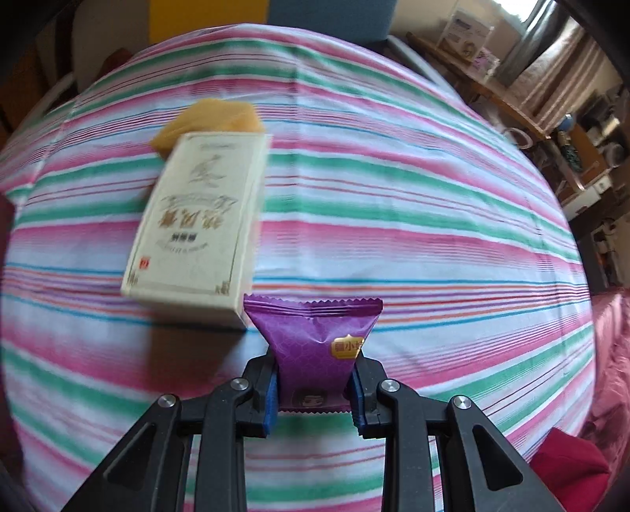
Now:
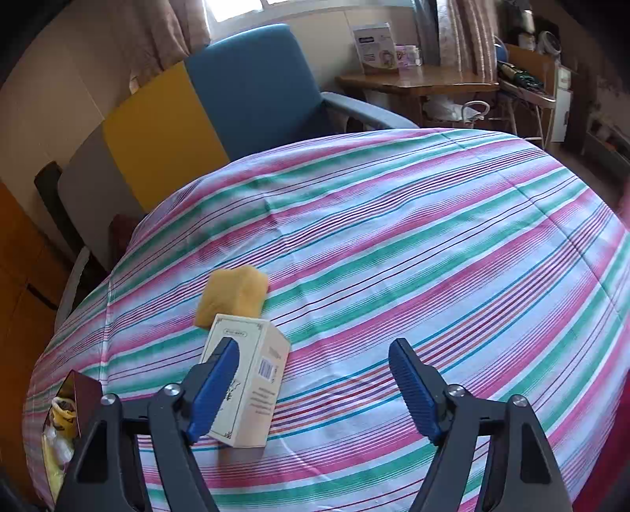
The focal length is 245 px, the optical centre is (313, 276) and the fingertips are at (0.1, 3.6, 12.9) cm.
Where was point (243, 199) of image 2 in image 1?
[273, 56]
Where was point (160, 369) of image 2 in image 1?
[80, 197]
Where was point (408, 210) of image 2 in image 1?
[438, 156]
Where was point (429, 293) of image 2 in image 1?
[433, 237]
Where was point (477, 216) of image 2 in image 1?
[494, 205]
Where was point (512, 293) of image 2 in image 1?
[501, 289]
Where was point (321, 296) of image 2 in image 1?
[317, 176]
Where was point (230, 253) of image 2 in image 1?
[229, 97]
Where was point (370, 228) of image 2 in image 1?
[394, 146]
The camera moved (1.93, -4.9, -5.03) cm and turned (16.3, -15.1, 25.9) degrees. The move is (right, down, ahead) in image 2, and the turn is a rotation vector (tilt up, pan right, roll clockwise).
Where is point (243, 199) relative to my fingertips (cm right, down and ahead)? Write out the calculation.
Match in image 1: (273, 56)
Lens distortion: too large to triangulate
Estimated depth ≈ 32.2 cm
Right of the camera ≈ -9.8 cm
Down from the camera ≈ -10.9 cm
Offset = (right, down, depth) - fingertips = (-9.8, -10.9, 32.2) - (0.1, 3.6, 12.9) = (-9.9, -14.5, 19.3) cm
Between the fingers? no
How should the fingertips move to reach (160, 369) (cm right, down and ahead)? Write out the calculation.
Match in image 1: (80, 197)
Lens distortion: too large to triangulate
Estimated depth ≈ 23.5 cm
Right of the camera ≈ -18.3 cm
Down from the camera ≈ 11.0 cm
Offset = (right, down, depth) - fingertips = (-18.3, 11.0, 23.5) - (0.1, 3.6, 12.9) = (-18.4, 7.4, 10.6) cm
Between the fingers? no
